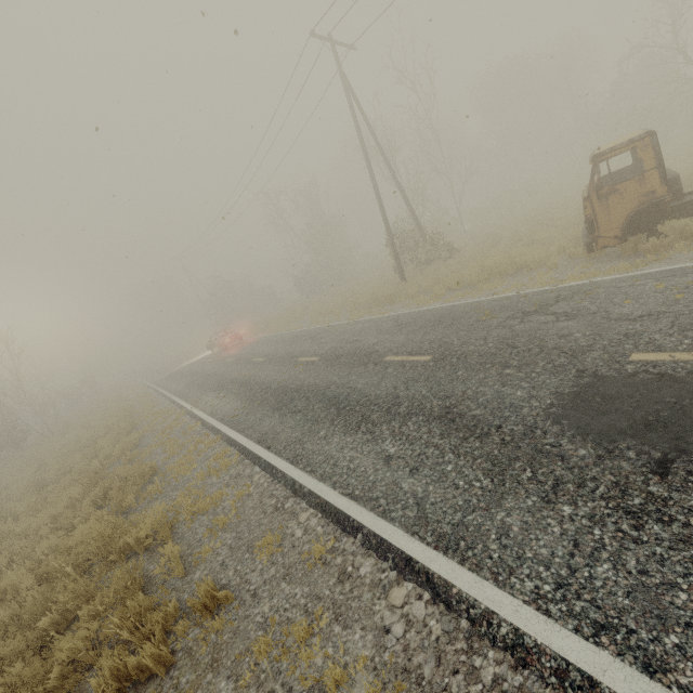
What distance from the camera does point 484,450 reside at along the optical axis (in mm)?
4254

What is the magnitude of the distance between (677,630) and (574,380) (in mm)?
2982

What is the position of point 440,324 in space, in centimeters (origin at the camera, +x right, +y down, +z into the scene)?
(253, -60, 936)

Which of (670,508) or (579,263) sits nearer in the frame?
(670,508)

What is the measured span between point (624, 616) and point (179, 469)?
888 centimetres

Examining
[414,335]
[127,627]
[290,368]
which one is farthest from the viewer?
[290,368]

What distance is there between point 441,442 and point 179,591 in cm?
414

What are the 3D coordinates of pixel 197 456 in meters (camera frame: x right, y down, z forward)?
(-3.93, 2.90, 9.16)

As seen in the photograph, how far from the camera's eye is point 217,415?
11258mm

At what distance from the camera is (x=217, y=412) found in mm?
11594

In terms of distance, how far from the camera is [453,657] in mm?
2676

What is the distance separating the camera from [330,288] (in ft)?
114

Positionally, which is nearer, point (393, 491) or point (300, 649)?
point (300, 649)

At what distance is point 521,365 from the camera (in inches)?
219

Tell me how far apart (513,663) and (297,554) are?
268 cm

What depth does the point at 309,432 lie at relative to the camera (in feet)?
22.9

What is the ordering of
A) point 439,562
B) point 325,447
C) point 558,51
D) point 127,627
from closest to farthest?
point 439,562 → point 127,627 → point 325,447 → point 558,51

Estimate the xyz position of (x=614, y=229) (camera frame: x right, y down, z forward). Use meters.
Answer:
(6.52, -2.86, 8.43)

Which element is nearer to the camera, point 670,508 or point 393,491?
point 670,508

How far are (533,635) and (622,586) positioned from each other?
0.72 m

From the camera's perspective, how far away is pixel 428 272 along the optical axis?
17891 millimetres
